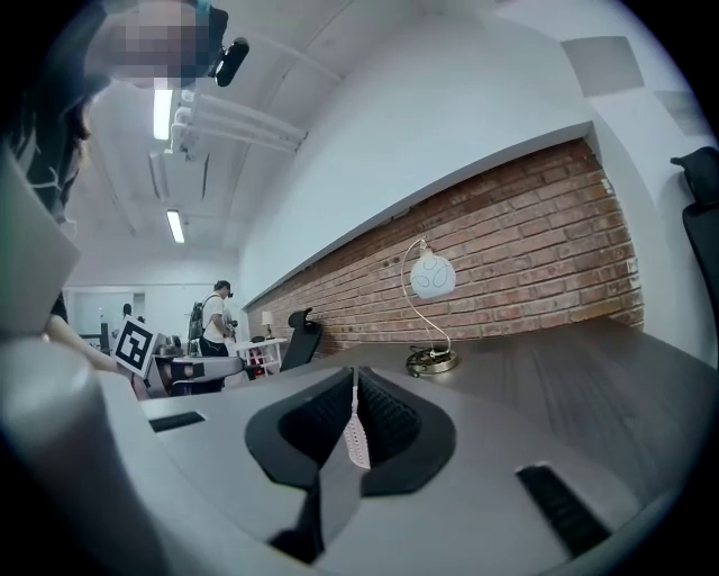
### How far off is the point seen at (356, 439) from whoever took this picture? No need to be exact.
193 mm

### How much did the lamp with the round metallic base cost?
Can't tell from a photo.

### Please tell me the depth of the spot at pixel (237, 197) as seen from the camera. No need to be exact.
2420 mm

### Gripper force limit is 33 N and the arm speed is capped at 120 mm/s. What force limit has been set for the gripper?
The gripper force limit is set to 33 N.

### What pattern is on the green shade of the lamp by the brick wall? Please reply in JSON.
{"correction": "the lamp shade is white, not green", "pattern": "thin curved outlines"}

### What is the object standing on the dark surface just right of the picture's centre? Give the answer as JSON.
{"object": "table lamp"}

